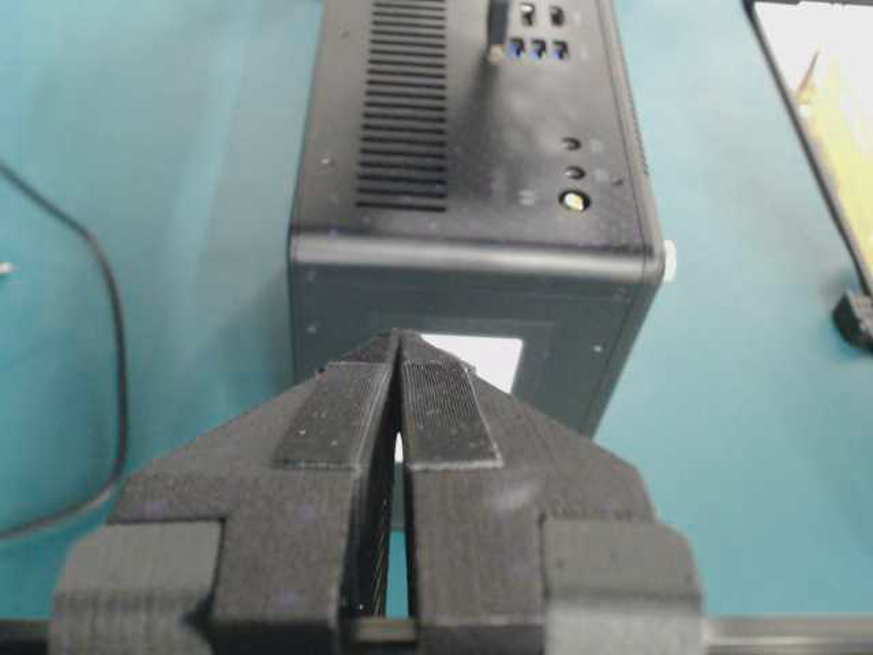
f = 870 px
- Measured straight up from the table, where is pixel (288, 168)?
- 0.0 inches.
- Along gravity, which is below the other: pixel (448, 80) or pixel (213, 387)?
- Pixel (213, 387).
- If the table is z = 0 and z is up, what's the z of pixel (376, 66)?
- 7.8 inches.
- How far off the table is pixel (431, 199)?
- 7.8 inches.
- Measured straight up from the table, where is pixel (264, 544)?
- 12.9 inches.
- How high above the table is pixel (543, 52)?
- 7.8 inches.
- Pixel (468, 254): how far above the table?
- 7.6 inches.
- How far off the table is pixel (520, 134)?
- 7.8 inches.
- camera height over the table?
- 15.3 inches.
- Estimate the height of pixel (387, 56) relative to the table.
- 7.8 inches.
